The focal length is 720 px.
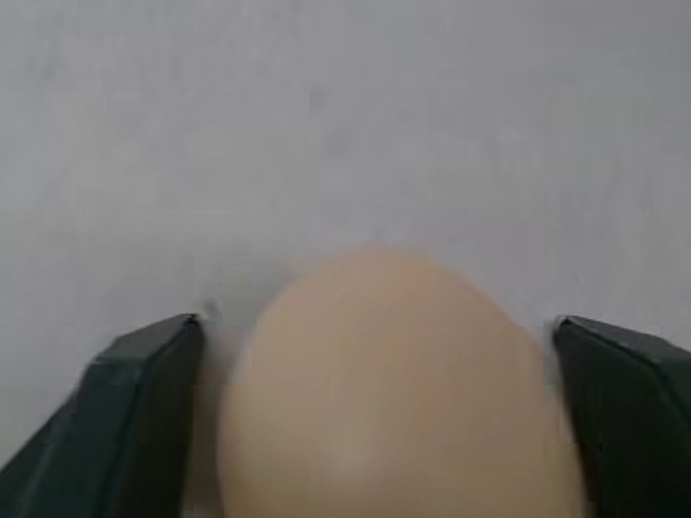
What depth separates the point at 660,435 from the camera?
7.4cm

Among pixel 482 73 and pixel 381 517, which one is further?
pixel 482 73

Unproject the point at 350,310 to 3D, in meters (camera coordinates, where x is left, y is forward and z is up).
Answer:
(-0.001, 0.086, -0.006)

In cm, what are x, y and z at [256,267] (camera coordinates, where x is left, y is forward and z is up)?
(1.4, 11.1, -0.1)

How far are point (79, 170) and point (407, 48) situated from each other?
61 mm

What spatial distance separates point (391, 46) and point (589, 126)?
0.037 m

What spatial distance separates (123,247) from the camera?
0.366ft

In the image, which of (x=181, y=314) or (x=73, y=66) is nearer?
(x=181, y=314)

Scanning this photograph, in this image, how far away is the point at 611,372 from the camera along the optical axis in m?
0.086

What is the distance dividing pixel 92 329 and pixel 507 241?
6.5cm

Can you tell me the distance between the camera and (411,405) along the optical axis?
0.255ft

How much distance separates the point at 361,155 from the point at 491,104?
25mm

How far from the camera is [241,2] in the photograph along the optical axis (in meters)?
0.135

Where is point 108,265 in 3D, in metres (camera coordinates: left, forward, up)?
(0.037, 0.110, -0.001)

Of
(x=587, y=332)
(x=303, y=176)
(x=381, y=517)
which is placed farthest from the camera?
(x=303, y=176)

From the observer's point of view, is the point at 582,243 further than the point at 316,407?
Yes

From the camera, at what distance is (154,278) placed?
109 millimetres

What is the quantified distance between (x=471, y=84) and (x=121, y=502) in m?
0.094

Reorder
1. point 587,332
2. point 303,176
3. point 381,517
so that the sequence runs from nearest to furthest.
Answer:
point 381,517 → point 587,332 → point 303,176

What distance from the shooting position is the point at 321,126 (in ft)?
0.406

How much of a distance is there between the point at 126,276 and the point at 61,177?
0.022m

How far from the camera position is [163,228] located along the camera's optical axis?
0.113m

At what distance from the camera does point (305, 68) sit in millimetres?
129
